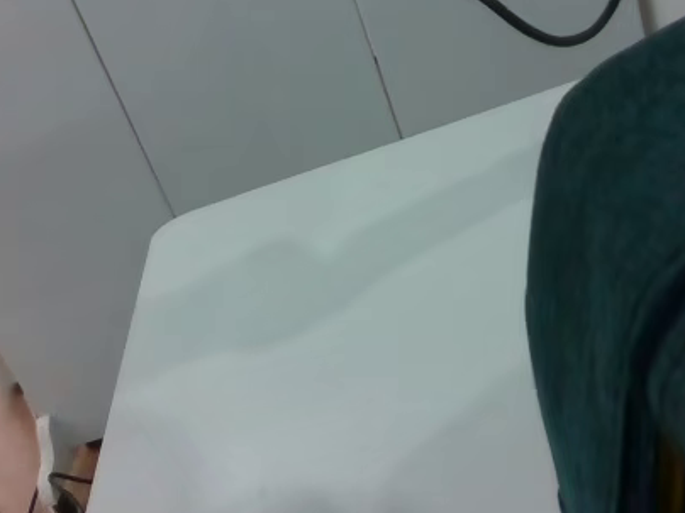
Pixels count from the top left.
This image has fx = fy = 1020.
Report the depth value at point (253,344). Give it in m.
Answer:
0.52
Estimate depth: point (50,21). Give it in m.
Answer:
1.44
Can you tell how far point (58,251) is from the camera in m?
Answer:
1.64
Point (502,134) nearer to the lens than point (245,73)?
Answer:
Yes
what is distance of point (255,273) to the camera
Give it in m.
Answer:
0.59
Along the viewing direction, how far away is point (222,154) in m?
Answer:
1.56
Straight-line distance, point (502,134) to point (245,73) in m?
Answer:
0.88
